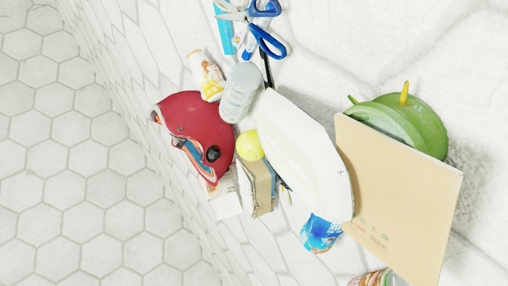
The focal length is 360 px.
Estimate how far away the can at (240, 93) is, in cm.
68.5
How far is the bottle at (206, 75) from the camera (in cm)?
76.5
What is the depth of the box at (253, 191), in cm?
82.9
